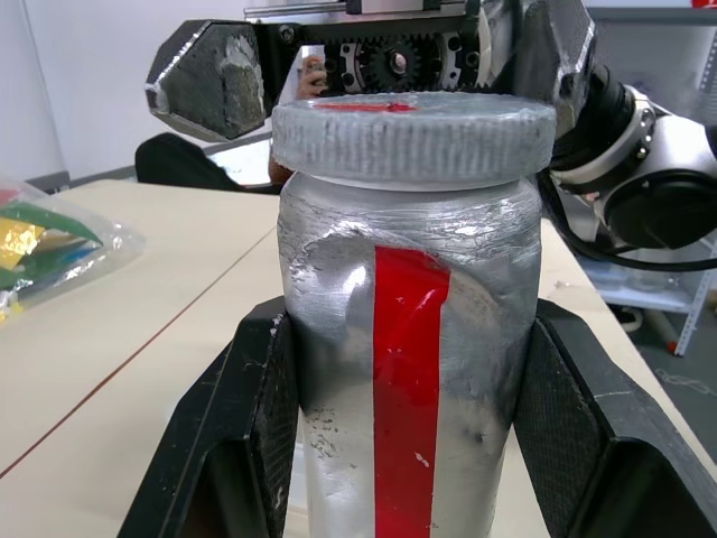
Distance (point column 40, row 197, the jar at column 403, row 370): 20 in
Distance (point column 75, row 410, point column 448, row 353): 11 in
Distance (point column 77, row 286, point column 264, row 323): 16 in
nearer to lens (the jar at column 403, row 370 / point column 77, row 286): the jar at column 403, row 370
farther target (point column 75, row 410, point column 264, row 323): point column 75, row 410
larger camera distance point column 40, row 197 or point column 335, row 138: point column 40, row 197
